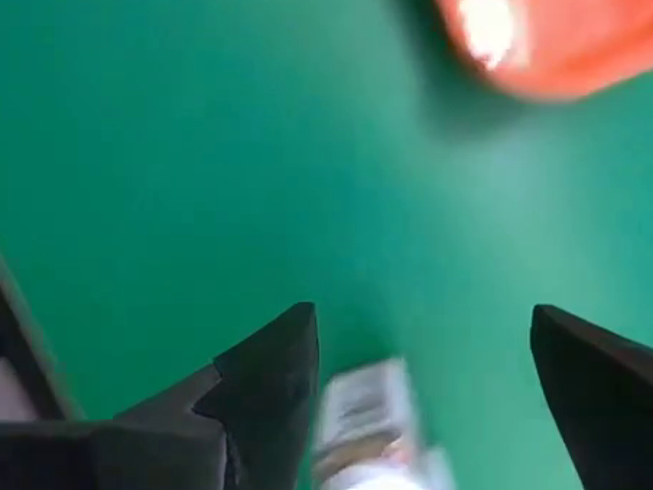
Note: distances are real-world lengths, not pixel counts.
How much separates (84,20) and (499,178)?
22.4 centimetres

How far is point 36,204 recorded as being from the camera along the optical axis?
26.7 centimetres

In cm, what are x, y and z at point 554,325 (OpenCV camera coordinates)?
(4.4, 1.6, 8.7)

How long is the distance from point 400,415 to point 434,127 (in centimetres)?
14.3

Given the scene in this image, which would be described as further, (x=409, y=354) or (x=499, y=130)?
(x=409, y=354)

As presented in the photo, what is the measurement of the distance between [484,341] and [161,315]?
18.3 cm

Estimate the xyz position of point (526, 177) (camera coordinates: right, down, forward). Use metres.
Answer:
(0.107, -0.036, 0.240)

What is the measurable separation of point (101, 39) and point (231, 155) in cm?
8.4

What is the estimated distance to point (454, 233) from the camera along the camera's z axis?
0.819 feet

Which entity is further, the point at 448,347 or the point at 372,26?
the point at 448,347

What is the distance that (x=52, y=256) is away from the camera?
272mm

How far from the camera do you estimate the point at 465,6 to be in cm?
22.1

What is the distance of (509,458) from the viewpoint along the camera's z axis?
272 mm

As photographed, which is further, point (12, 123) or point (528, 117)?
point (12, 123)

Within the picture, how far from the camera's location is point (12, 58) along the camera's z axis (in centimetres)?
25.3

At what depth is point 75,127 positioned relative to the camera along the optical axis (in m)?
0.257

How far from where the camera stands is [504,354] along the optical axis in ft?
0.854

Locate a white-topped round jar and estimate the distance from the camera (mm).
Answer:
(372, 428), 198 mm
